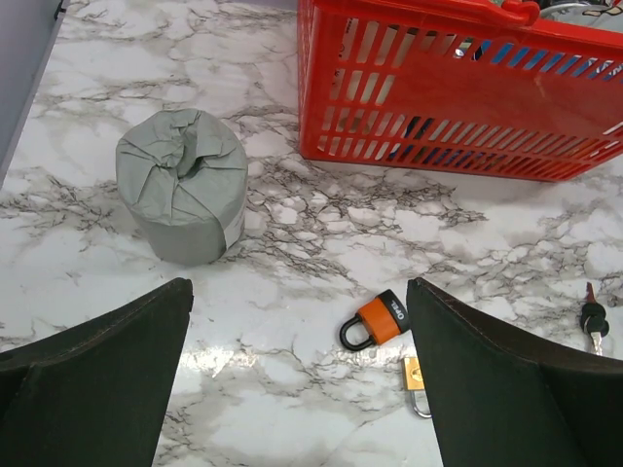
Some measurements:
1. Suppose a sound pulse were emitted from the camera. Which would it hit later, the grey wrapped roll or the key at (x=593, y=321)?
The key
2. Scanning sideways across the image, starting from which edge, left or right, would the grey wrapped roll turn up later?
Right
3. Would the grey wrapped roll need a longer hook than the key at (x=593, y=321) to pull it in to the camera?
No
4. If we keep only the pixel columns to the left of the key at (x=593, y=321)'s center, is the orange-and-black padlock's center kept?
Yes
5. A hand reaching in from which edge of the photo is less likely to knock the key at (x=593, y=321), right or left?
Left
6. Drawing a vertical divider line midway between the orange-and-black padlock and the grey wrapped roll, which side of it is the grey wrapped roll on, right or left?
Left
